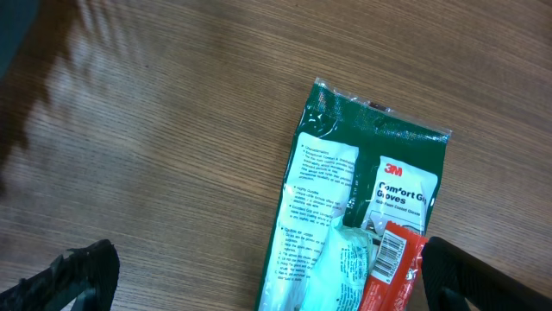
Laterally, the green packet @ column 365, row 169 lies away from the gripper tips by 2.9 inches right.
From the end effector fingertips to the red tube-like pack it is 5.1 inches.
Along the gripper's pointing direction, the green packet lies ahead of the fingertips by 5.1 inches.
